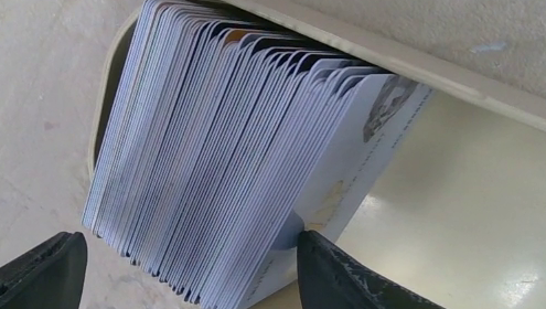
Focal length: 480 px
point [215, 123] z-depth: 12.6 centimeters
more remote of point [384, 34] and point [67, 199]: point [67, 199]
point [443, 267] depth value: 17.5 centimeters
